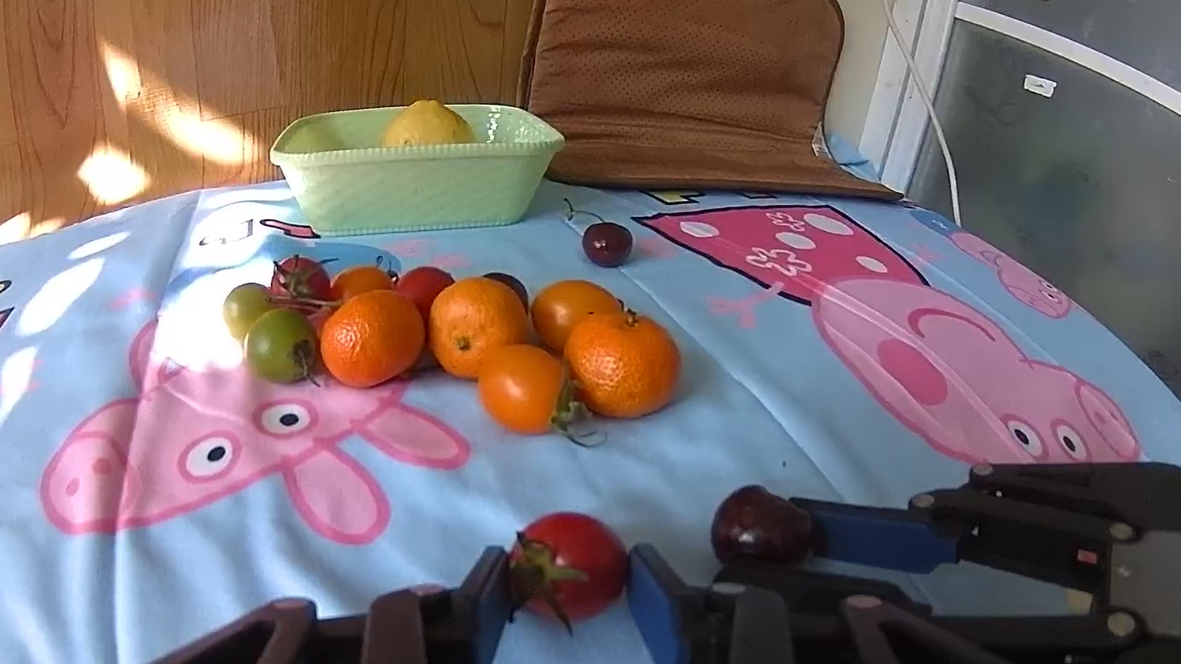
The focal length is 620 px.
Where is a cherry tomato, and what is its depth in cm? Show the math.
Position in the image: (569, 564)
Edge pixels: (516, 542), (620, 593)
Size in the image = √((620 − 516)² + (593 − 542)²) = 116 px
Actual size ≈ 2.9 cm
Depth = focal length × actual size / size in the image = 620 × 2.9 / 116 = 15.5 cm
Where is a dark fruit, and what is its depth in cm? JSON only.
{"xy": [754, 523], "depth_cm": 16.5}
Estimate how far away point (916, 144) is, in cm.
63.0
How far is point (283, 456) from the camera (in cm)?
18.7
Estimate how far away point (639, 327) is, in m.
0.214
